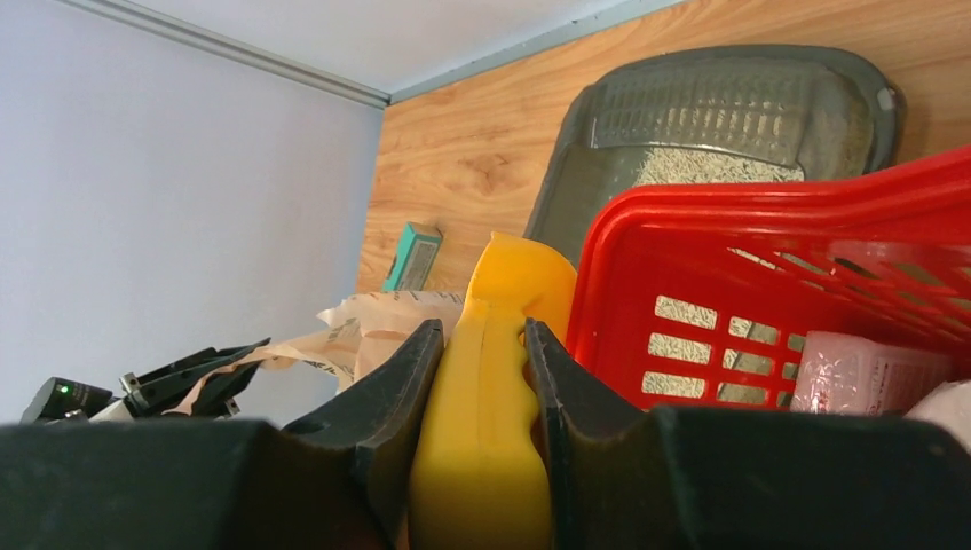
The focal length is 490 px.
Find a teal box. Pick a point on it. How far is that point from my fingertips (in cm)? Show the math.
Where the fingertips would meet: pixel (460, 331), depth ≈ 14.9 cm
Teal box: pixel (419, 243), depth ≈ 74.4 cm
Forward = object depth − fingertip depth = 74.4 − 14.9 = 59.5 cm
Right of the fingertips ≈ -8.6 cm
Down from the fingertips ≈ -6.1 cm
Distance = √(forward² + right² + down²) = √(59.5² + (-8.6)² + (-6.1)²) = 60.4 cm
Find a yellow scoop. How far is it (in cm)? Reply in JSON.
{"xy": [480, 486], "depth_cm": 8.0}
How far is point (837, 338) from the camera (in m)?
0.22
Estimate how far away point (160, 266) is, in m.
0.88
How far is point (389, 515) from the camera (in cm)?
7.0
